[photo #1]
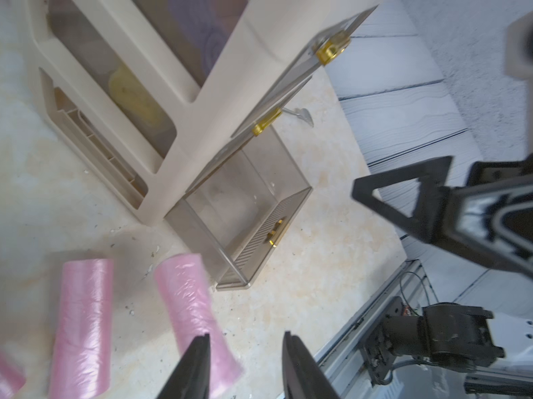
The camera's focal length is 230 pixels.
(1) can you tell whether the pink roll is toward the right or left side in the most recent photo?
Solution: Left.
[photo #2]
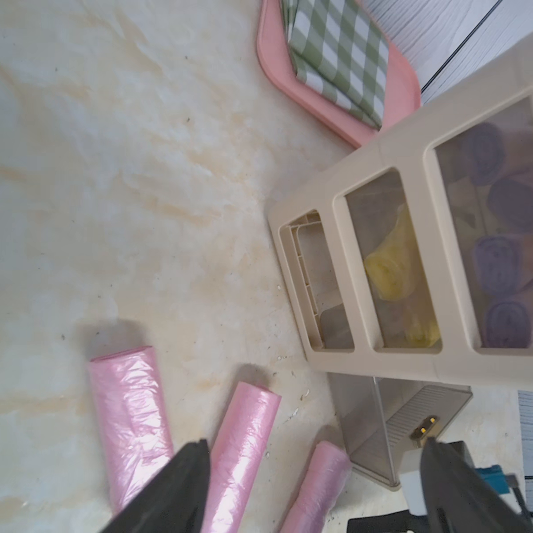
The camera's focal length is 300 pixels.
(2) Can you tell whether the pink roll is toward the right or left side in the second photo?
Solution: Left.
